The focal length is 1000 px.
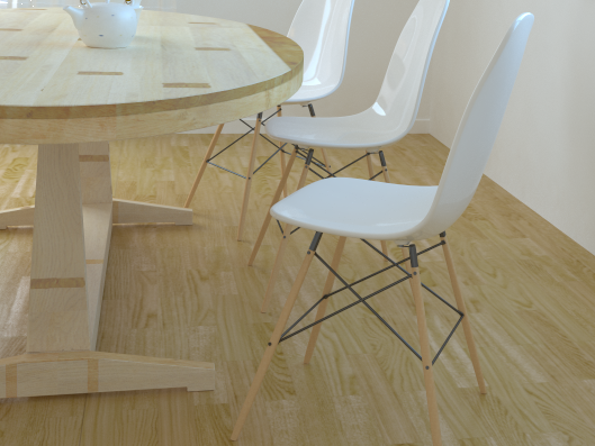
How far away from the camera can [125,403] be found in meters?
2.30

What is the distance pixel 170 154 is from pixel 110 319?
2.03 meters

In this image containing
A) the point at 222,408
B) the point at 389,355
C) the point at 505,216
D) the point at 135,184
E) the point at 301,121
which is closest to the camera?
the point at 222,408

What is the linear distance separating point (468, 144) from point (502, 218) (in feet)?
6.51

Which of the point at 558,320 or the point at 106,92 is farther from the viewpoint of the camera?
the point at 558,320

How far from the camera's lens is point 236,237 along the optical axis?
11.4 ft

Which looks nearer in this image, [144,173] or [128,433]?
[128,433]

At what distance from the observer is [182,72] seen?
2.16m

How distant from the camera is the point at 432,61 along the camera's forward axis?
5272mm

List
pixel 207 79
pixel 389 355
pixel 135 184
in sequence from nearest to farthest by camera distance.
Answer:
pixel 207 79 < pixel 389 355 < pixel 135 184

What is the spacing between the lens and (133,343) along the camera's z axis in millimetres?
2616

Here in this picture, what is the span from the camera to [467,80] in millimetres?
4683

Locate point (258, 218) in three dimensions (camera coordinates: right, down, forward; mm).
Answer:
(-142, -19, 3714)

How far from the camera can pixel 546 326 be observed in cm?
275

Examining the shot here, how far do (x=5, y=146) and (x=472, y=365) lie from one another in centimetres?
298

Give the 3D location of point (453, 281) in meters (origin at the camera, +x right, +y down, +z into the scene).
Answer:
(0.35, 0.13, 2.24)

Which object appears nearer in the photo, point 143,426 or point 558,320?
point 143,426

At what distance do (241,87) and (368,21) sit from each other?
3294mm

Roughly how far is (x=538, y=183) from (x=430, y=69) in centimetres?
161

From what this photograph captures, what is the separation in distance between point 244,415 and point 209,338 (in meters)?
0.54

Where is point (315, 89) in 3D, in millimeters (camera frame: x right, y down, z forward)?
(64, -488, 3631)

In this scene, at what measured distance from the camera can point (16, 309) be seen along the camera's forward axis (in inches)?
111

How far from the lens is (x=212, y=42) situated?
2767mm
